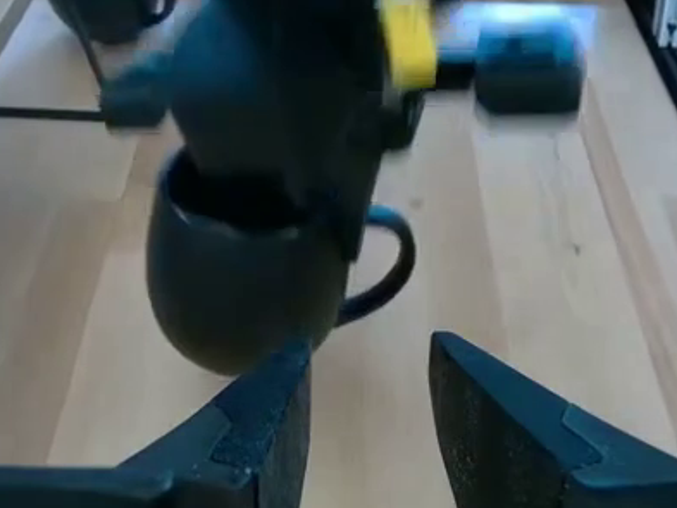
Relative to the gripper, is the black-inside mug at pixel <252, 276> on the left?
Yes.
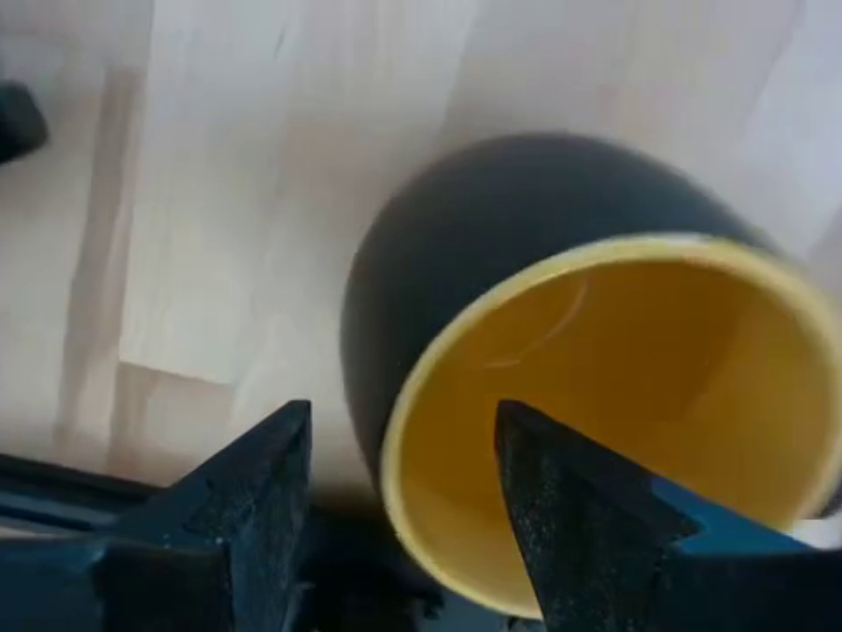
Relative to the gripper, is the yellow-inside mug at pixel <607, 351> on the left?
No.
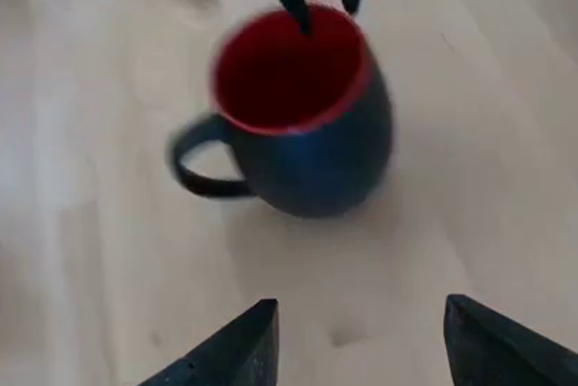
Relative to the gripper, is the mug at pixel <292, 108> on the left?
Yes.
